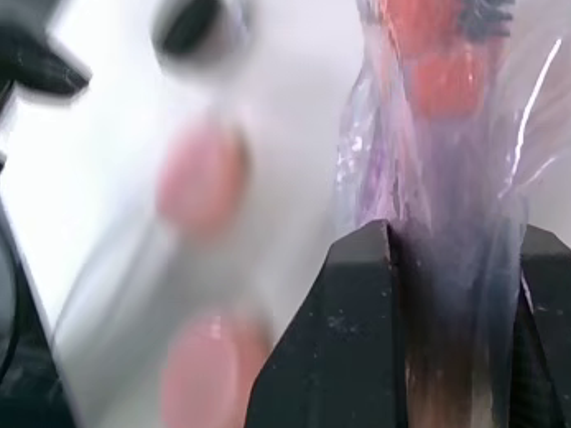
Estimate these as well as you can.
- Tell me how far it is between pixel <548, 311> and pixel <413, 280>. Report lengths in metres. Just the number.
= 0.017
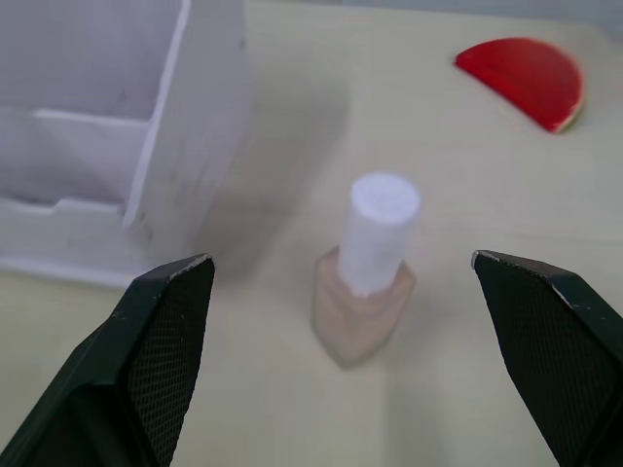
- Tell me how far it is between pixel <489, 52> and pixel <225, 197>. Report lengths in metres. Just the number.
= 0.296
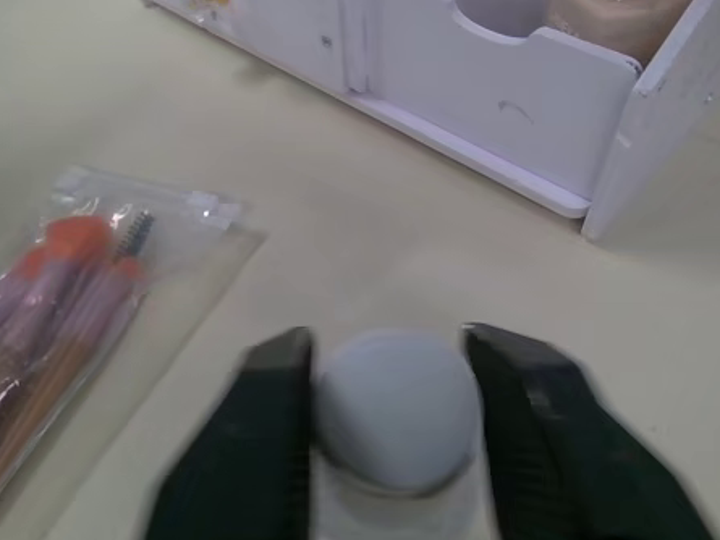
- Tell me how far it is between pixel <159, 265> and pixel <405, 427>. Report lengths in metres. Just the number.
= 0.170
